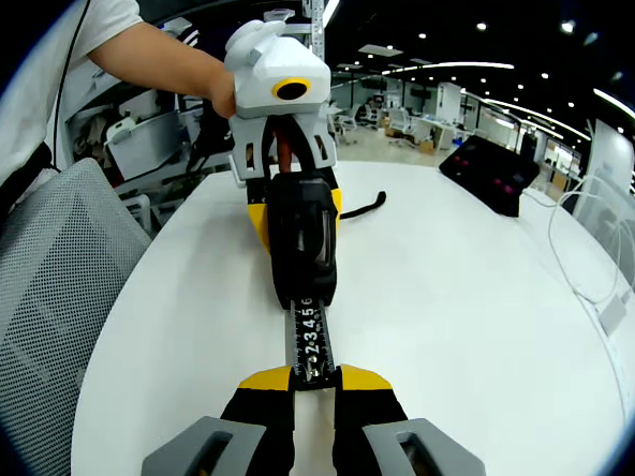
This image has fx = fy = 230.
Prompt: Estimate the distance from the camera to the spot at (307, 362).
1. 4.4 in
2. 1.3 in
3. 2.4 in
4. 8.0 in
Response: 1

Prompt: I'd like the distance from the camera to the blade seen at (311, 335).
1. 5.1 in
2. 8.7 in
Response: 1

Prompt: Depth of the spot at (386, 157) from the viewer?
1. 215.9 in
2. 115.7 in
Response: 2

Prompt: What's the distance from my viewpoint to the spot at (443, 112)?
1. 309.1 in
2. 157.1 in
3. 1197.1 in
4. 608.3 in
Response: 2

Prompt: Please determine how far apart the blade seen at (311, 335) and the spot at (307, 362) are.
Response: 0.8 in

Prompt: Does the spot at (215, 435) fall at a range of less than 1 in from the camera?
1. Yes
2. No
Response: 2

